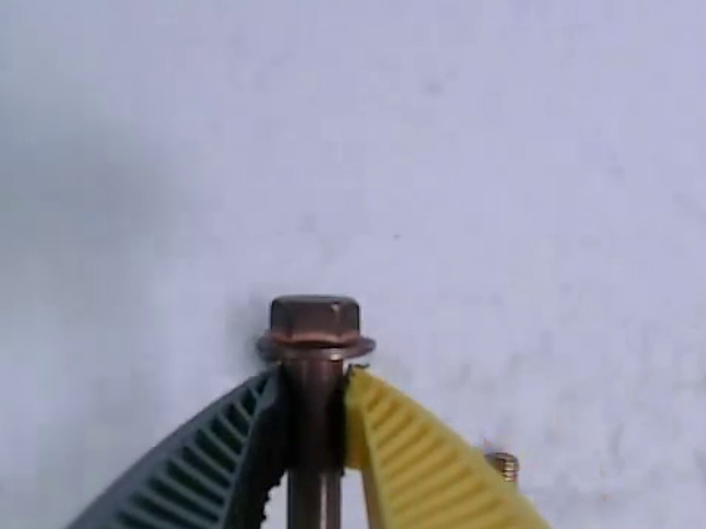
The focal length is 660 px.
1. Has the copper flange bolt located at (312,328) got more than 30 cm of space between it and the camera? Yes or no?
no
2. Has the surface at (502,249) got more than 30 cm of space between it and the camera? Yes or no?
no
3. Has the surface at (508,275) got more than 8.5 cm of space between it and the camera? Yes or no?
yes
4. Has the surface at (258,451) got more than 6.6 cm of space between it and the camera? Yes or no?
yes
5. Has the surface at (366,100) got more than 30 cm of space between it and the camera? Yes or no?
no
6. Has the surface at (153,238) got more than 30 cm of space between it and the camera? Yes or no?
no
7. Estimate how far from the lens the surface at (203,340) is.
19.5 cm
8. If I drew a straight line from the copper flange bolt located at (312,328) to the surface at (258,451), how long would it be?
2.5 cm
